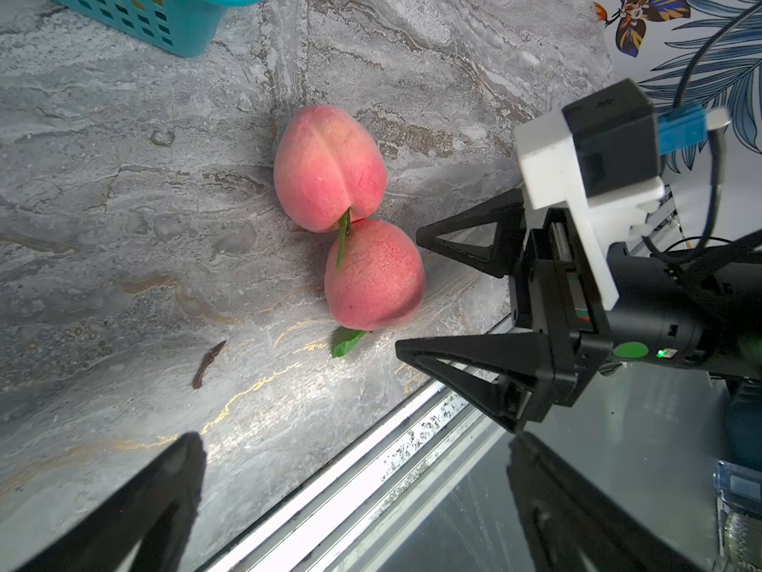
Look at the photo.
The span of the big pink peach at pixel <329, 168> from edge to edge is 6.9 cm.
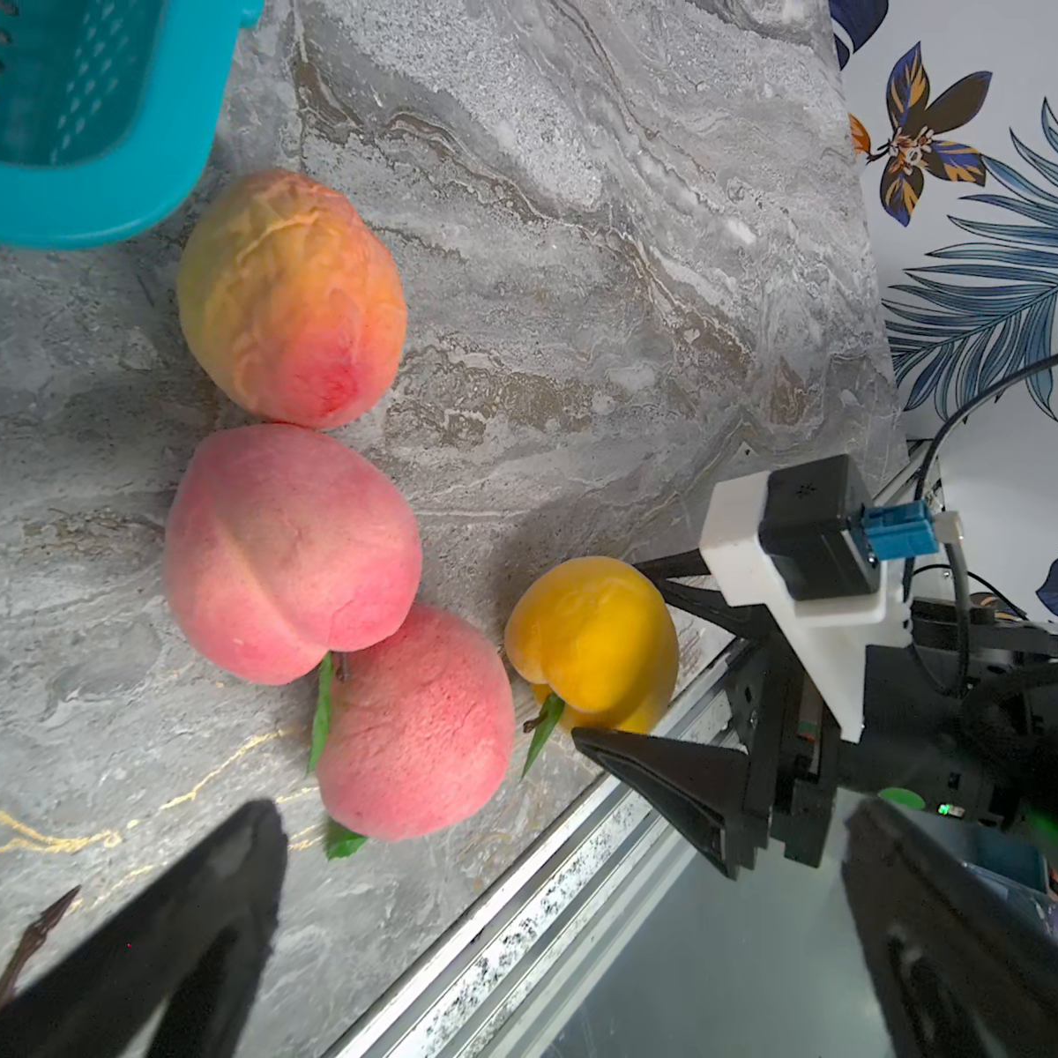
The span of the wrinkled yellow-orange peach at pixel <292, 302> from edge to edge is 6.4 cm.
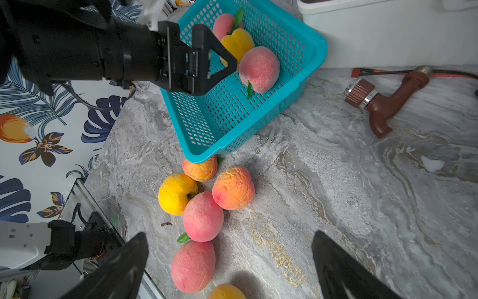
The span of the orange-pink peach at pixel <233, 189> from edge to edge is 6.9 cm.
